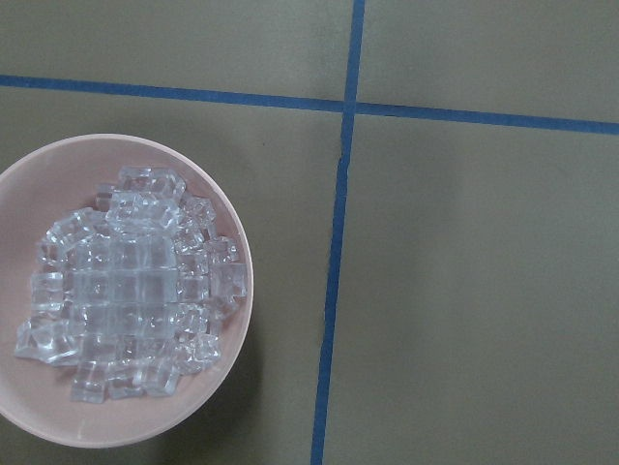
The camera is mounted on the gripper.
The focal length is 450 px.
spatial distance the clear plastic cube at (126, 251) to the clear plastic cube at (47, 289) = 6.7 centimeters
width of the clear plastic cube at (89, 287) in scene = 2.8 centimeters
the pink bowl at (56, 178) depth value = 32.2 centimeters
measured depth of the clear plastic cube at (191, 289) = 33.2 centimeters
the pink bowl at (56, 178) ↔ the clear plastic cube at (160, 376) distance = 16.1 centimeters
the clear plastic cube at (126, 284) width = 2.1 centimeters
